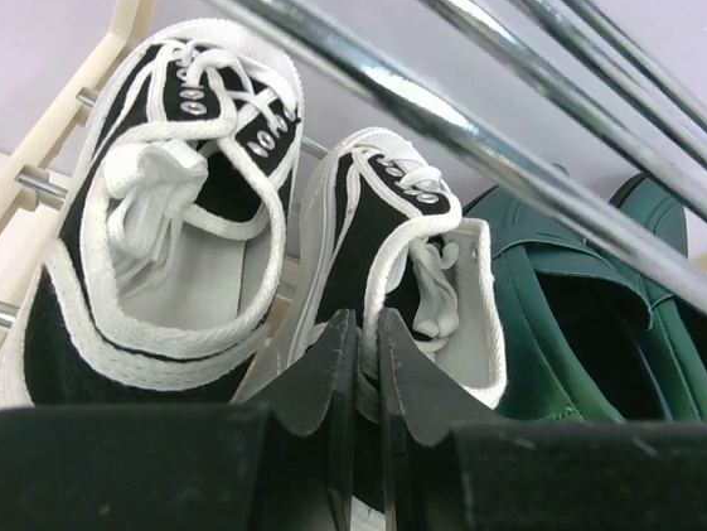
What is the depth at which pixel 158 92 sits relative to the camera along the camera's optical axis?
0.600 ft

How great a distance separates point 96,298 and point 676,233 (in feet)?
1.298

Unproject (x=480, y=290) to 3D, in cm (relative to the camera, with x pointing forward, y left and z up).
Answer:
(18.3, -4.8, -0.9)

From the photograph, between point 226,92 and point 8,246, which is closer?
point 226,92

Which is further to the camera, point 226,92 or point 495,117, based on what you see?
point 495,117

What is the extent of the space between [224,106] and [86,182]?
5.9 cm

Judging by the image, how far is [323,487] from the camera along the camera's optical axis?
0.245 ft

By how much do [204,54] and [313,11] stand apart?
150mm

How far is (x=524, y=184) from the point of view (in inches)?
4.17

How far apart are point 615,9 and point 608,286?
0.177 m

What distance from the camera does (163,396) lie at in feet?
0.410

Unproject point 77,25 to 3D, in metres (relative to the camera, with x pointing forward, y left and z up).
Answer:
(0.318, 0.179, 0.156)

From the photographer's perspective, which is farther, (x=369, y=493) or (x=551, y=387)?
(x=551, y=387)

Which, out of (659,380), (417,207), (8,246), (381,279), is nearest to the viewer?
(381,279)

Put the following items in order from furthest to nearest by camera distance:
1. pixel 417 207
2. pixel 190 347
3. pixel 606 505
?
pixel 417 207 → pixel 190 347 → pixel 606 505

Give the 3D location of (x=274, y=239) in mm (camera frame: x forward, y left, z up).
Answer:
(163, 26, 9)

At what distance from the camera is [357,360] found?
0.133m

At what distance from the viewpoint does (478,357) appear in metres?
0.172

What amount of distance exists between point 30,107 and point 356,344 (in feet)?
1.201

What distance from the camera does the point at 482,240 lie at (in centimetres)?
18.7

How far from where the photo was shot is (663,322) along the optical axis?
0.283m

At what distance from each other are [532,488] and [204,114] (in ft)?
0.564

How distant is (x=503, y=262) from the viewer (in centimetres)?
27.2
